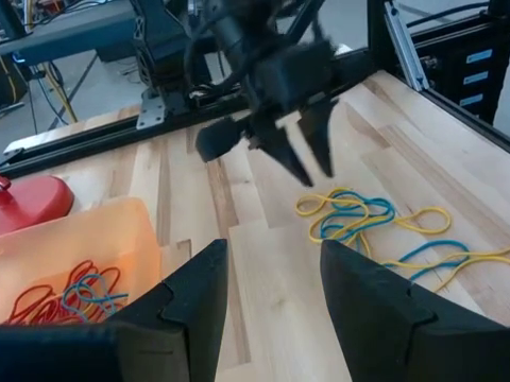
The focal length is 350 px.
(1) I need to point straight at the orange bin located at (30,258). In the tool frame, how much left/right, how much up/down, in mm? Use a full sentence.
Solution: The sideways and vertical offset from the gripper's axis to the orange bin located at (30,258) is 251 mm to the left and 143 mm down.
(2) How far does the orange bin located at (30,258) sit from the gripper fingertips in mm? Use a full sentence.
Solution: Distance from the claw tips to the orange bin is estimated at 375 mm.
